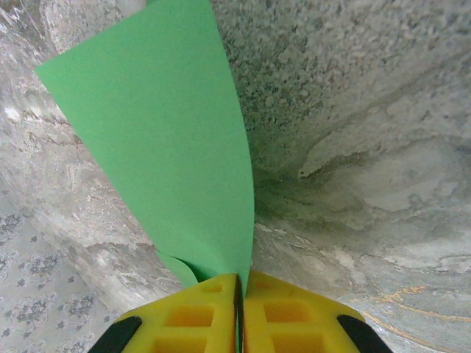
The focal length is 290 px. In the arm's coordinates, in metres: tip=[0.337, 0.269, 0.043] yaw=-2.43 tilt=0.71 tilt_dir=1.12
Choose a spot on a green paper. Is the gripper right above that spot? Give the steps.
Green paper: at (144, 91)
Going straight down, the gripper lands at: (280, 235)
Error right in the picture ~ -0.046 m
Error up in the picture ~ 0.050 m
Picture right, in the arm's axes = (cos(yaw), sin(yaw)) = (cos(-2.43), sin(-2.43)) = (-0.757, -0.653)
Picture up, in the arm's axes = (-sin(yaw), cos(yaw)) = (0.653, -0.757)
Move = error right * picture right + error up * picture up = -0.046 * (-0.757, -0.653) + 0.050 * (0.653, -0.757) = (0.067, -0.008) m
New position = tip + move = (0.337, 0.269) + (0.067, -0.008) = (0.404, 0.261) m
Length of the move = sqrt(0.067**2 + (-0.008)**2) = 0.067 m
Lined up (within 0.02 m)? 0.067 >= 0.02, so no
